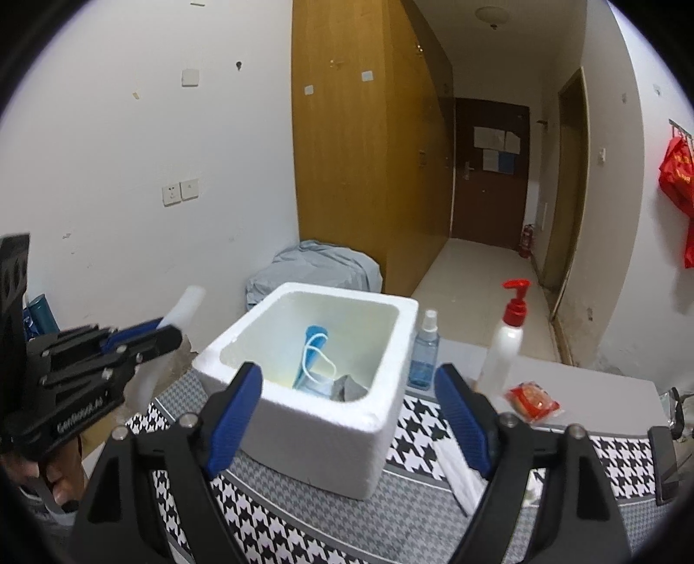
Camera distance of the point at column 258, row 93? Roughly 1.02 metres
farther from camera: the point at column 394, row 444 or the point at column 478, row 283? The point at column 478, row 283
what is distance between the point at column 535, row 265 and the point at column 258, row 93 Roughly 3.17 metres
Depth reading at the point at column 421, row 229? Roughly 2.02 metres
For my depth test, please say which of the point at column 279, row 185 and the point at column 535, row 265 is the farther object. The point at column 535, row 265
